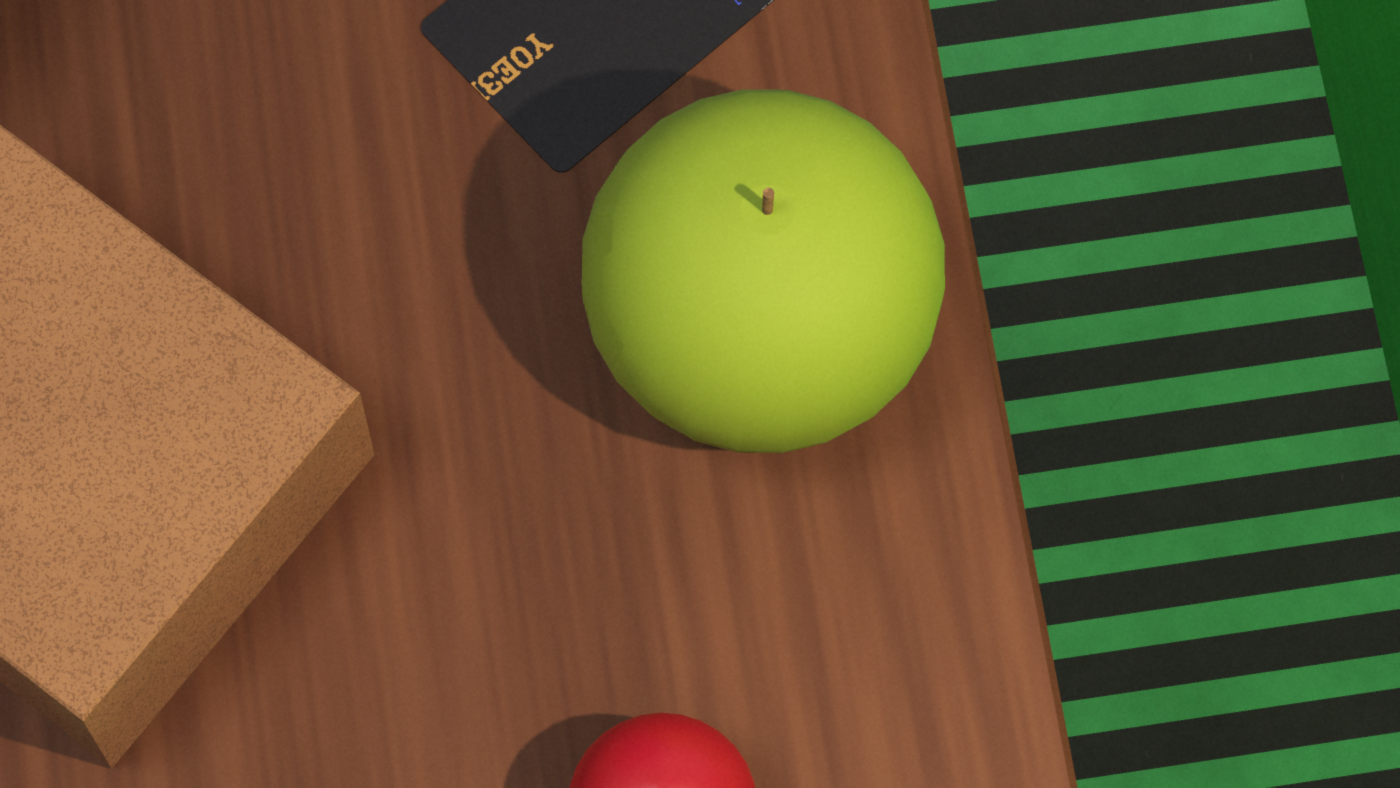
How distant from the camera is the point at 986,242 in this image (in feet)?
5.639

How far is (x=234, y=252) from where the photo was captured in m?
0.915

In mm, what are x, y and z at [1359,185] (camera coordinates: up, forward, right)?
(94, 1704, 298)

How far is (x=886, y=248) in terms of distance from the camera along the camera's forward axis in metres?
0.842

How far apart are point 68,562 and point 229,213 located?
0.116m

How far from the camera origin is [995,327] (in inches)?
67.15

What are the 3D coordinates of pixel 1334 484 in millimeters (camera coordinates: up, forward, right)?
(-40, 1683, 283)

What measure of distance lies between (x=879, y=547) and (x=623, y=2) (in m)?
0.153

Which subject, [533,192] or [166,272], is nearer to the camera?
[166,272]

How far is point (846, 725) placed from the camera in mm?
879

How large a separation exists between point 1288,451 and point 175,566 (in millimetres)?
929

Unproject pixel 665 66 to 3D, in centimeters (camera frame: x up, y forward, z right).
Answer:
(8.1, 93.1, -0.9)

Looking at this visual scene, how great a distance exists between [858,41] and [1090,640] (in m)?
0.762

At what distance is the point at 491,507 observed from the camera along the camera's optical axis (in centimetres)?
89.5

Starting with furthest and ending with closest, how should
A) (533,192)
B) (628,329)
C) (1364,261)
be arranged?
(1364,261) → (533,192) → (628,329)

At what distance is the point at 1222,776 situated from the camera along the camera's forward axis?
1640 millimetres

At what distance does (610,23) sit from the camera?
3.066ft

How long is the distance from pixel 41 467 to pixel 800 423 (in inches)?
6.73

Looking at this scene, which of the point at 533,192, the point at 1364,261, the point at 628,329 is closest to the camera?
the point at 628,329

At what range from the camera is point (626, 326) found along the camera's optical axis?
84.8 cm

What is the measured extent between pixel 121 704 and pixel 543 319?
5.60 inches

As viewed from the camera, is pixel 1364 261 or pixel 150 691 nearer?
pixel 150 691

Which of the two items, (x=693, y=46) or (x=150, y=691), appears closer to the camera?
(x=150, y=691)
